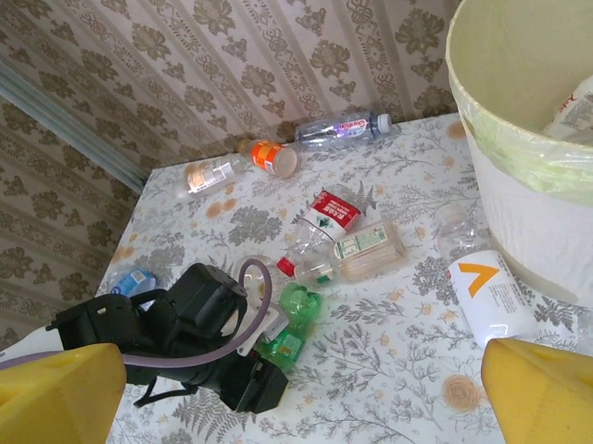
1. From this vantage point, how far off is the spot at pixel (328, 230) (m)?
0.571
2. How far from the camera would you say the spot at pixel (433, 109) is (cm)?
63.9
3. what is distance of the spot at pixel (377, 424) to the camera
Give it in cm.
43.8
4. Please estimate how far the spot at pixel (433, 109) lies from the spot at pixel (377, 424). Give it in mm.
510
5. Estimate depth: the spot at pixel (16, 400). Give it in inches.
2.6
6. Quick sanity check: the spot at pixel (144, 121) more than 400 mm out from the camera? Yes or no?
yes
